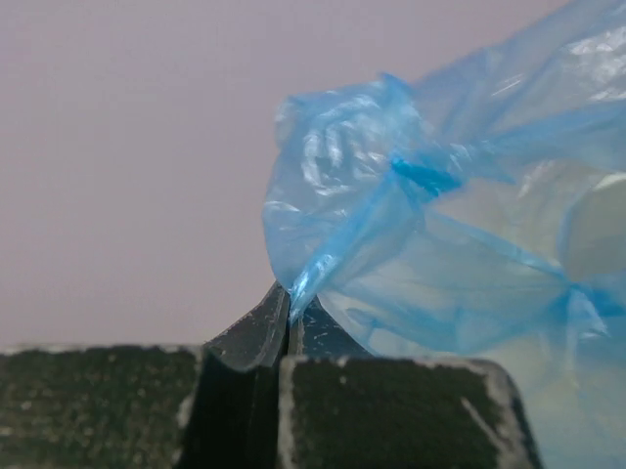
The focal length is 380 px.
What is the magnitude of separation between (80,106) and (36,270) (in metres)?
0.16

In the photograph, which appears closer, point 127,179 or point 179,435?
point 179,435

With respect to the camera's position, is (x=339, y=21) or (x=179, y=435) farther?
(x=339, y=21)

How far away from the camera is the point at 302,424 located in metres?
0.03

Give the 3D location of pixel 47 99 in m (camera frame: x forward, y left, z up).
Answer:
(0.293, 0.205, 0.107)

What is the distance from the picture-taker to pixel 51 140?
0.31 m

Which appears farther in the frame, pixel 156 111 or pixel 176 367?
pixel 156 111

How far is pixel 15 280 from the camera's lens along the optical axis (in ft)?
1.18

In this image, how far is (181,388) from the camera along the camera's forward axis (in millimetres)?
34

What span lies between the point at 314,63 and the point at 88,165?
0.21 meters

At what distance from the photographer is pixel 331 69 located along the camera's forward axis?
320 mm

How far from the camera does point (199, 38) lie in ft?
0.99

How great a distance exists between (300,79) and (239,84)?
0.05 m

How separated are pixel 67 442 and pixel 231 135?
0.32 m

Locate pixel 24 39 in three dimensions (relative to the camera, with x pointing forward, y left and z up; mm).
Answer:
(275, 208, 143)

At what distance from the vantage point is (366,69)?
0.32 metres

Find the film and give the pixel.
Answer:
(440,225)

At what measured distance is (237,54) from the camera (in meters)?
0.31
